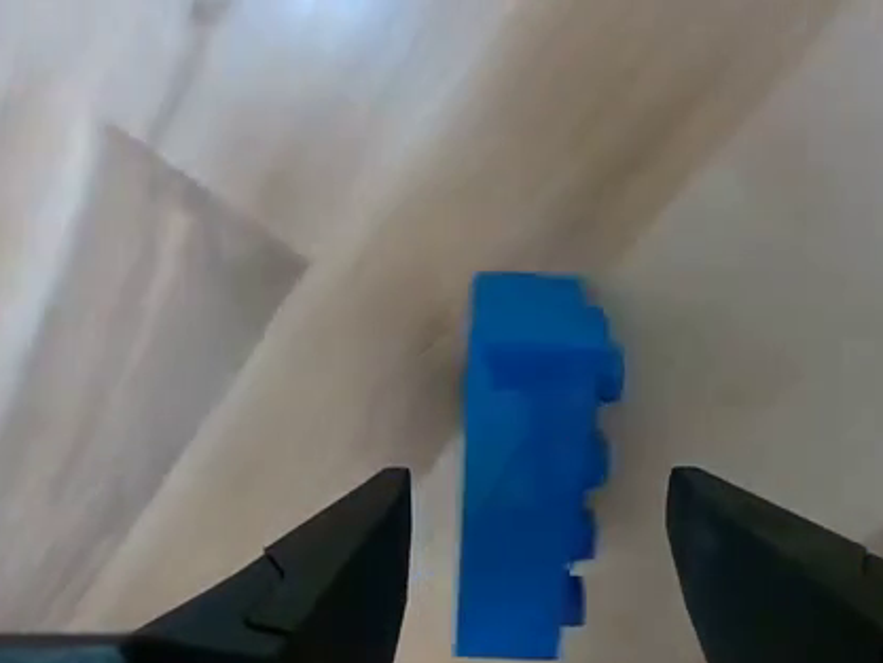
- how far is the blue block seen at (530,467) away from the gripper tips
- ~9 millimetres
